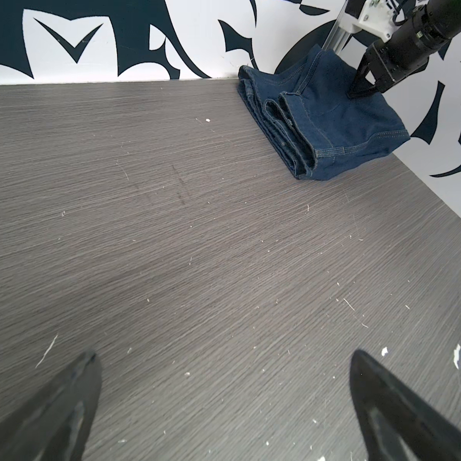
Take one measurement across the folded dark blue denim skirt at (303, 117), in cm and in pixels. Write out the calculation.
Physical size ≈ 18.4 cm
Edge pixels: (269, 141), (351, 85)
Size in the image = √((351 - 269)² + (141 - 85)²) = 99 px
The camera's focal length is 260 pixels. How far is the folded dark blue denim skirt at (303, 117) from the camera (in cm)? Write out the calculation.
Distance from the camera = focal length × physical size / size in the image = 260 × 18.4 / 99 = 48.3 cm
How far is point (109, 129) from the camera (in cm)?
35.7
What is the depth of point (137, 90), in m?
0.424
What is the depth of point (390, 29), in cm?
38.5
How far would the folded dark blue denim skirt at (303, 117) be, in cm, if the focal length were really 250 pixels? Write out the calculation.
Distance from the camera = focal length × physical size / size in the image = 250 × 18.4 / 99 = 46.5 cm
